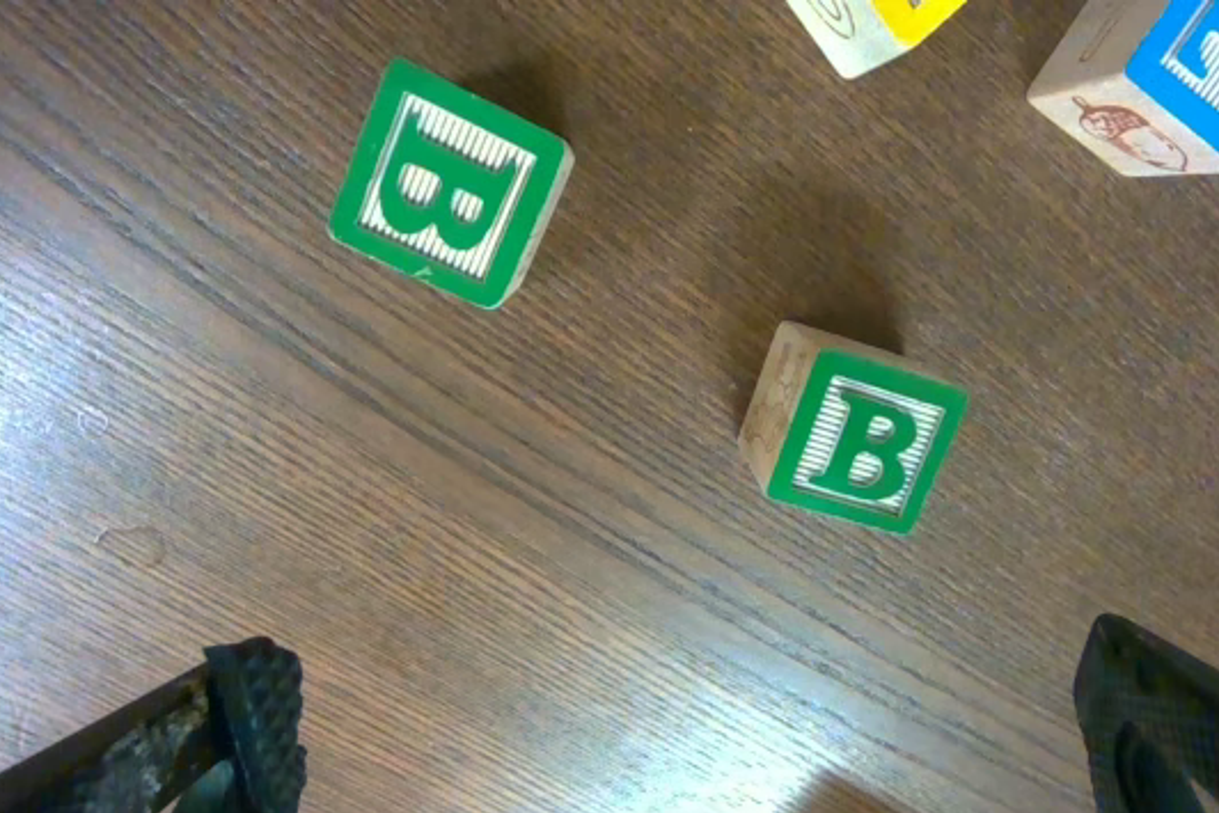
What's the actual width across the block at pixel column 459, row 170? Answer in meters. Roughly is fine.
I'd say 0.03m.
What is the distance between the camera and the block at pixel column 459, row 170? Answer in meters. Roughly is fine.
About 0.12m.
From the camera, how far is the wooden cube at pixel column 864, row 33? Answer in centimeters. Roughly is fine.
Approximately 13cm.
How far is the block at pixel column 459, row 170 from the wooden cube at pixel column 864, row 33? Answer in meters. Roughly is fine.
Approximately 0.07m.
